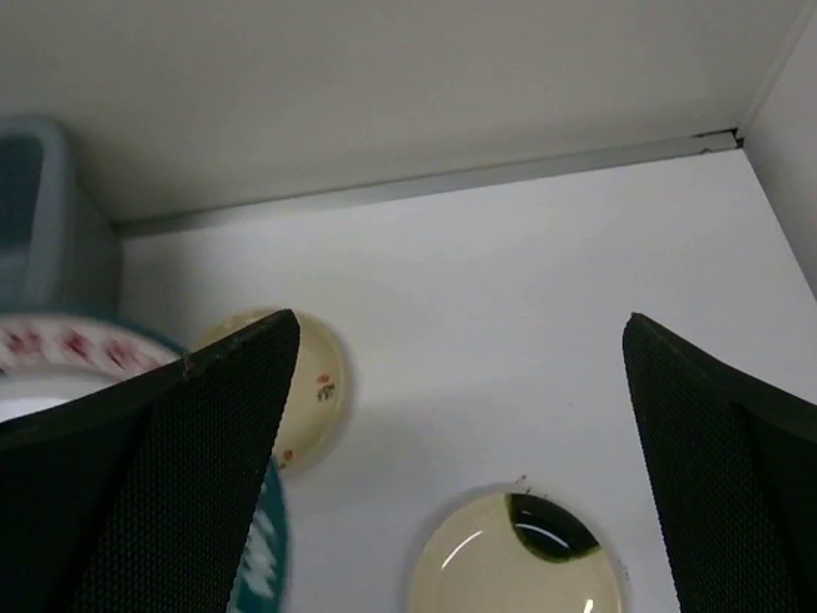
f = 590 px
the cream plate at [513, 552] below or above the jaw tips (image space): Below.
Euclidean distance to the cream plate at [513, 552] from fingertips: 35.3 centimetres.
